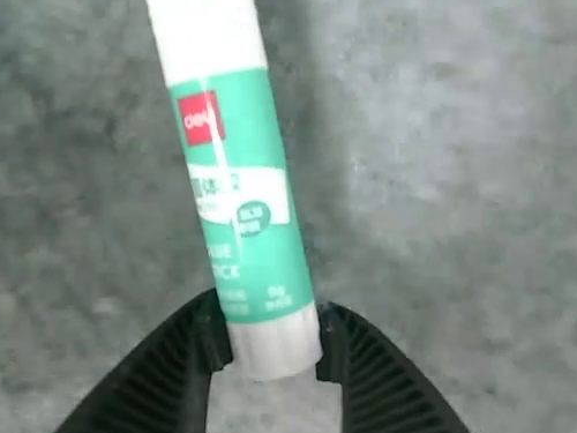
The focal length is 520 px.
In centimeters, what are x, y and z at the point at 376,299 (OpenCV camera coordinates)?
(2.3, 2.2, 13.7)

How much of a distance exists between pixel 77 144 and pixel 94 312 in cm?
4.2

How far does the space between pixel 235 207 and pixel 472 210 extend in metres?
0.065

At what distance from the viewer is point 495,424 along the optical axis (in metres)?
0.147

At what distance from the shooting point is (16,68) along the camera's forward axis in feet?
0.397

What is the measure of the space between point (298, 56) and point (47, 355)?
99mm

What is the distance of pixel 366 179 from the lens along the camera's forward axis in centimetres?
13.0

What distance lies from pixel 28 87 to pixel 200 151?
0.160 ft

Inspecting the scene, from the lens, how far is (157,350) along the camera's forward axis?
0.332 ft

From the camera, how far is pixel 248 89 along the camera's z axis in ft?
0.333

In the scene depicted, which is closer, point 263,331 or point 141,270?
point 263,331

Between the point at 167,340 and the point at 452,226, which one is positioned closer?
the point at 167,340

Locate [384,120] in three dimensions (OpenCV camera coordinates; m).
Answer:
(0.023, -0.023, 0.126)

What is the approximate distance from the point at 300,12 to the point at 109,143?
54mm

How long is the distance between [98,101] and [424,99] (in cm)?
7.7

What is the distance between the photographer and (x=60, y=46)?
120mm

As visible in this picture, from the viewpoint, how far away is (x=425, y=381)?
0.095m

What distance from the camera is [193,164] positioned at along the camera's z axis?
10.6 centimetres

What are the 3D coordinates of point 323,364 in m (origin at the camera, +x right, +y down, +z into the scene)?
(0.008, 0.033, 0.117)

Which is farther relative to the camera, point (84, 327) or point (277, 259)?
point (84, 327)

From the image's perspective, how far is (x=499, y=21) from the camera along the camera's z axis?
4.81 inches
